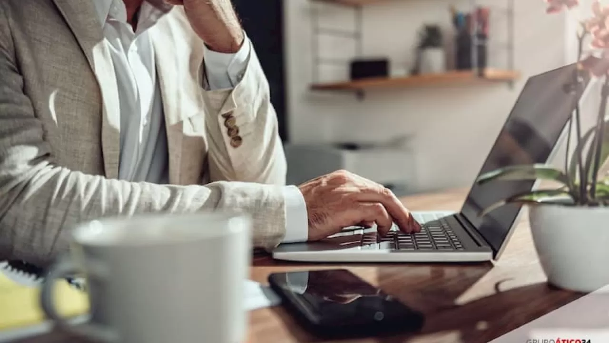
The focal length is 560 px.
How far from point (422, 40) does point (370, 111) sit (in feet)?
1.30

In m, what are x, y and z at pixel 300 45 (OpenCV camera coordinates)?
(-0.02, -0.54, 2.39)

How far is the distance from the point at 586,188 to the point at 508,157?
318 mm

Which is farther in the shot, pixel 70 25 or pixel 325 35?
pixel 325 35

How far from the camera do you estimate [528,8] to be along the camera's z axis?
1908 millimetres

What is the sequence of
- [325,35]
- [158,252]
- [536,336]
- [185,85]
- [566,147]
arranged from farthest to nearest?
[325,35] → [185,85] → [566,147] → [536,336] → [158,252]

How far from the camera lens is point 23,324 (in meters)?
0.38

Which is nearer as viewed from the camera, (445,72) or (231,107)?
(231,107)

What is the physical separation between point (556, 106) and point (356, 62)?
169 cm

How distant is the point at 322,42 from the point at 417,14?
436 millimetres

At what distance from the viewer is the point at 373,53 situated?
238 cm

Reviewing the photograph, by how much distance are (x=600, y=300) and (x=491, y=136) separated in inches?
59.5

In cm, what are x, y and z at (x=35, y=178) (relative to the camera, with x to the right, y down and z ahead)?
(-28, 1, 59)

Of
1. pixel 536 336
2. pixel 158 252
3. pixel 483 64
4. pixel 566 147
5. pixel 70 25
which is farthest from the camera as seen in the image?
pixel 483 64

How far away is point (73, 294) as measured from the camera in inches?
16.9

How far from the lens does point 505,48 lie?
1.98m

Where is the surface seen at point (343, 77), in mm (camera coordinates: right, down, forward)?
(173, -413, 2488)

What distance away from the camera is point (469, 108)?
6.86ft

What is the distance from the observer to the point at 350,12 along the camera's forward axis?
7.92ft

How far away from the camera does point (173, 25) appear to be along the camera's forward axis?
1065mm

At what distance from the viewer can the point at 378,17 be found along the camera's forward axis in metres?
2.34

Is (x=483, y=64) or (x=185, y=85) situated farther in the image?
(x=483, y=64)

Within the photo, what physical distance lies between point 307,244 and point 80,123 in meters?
0.36
